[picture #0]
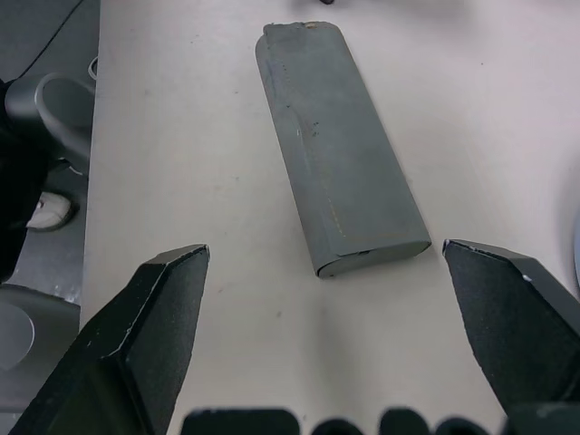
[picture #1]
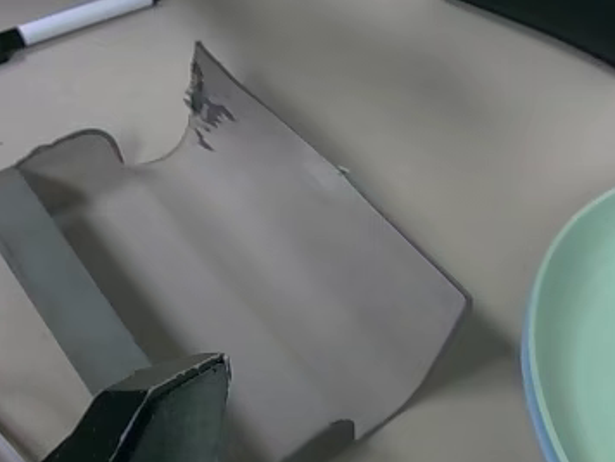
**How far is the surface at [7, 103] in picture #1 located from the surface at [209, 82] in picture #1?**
It's about 8.9 cm.

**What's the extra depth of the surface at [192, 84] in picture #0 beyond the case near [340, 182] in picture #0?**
5.1 cm behind.

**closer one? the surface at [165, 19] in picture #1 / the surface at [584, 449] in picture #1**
The surface at [584, 449] in picture #1 is closer.

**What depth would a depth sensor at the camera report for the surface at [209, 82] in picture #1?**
Roughly 28.1 cm.

